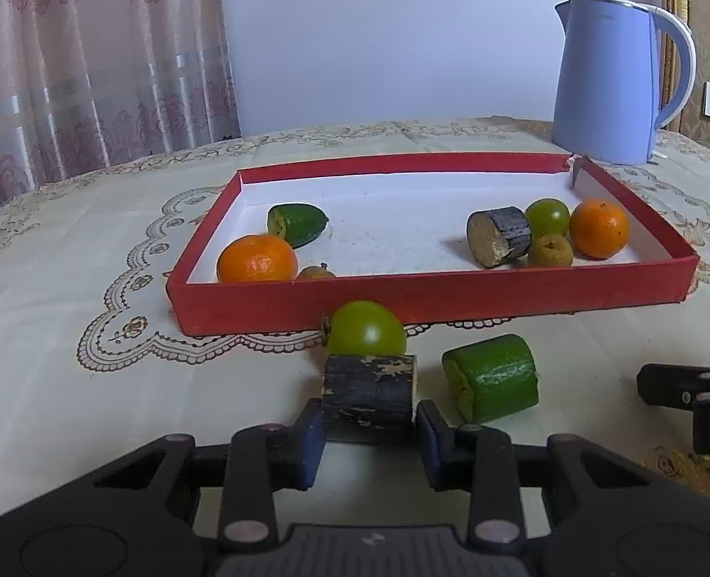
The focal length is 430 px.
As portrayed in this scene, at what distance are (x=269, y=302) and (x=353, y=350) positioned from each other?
2.17 inches

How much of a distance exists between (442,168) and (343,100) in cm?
90.5

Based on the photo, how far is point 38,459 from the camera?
5.84 inches

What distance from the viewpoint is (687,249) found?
21.1 cm

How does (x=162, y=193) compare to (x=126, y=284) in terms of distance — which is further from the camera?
(x=162, y=193)

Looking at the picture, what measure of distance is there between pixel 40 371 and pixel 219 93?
1.22 m

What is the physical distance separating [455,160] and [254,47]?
1.05m

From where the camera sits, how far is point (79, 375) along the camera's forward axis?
0.20 meters

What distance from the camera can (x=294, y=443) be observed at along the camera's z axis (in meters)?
0.10

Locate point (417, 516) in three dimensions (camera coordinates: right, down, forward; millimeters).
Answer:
(21, 77, 129)

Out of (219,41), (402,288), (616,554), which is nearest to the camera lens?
(616,554)

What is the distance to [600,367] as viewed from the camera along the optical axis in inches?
7.13

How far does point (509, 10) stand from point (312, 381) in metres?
1.11

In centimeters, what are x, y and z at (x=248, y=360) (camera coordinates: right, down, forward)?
(-5.2, 3.5, 20.4)

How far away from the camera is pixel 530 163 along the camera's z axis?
1.164ft

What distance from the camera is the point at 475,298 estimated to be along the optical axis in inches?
8.19

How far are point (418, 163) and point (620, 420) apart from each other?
268 millimetres

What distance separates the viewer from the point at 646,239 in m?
0.26

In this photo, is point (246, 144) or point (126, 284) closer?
point (126, 284)

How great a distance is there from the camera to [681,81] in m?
0.39

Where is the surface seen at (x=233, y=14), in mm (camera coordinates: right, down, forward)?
(-376, -832, 1066)

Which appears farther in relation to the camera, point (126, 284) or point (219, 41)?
point (219, 41)

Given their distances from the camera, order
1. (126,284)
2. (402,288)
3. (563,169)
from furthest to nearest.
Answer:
(563,169)
(126,284)
(402,288)
